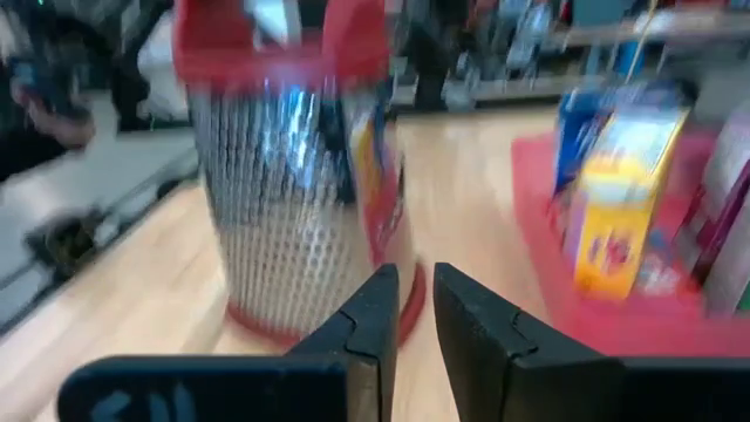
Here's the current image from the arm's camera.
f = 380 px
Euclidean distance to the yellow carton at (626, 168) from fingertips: 15.5 cm
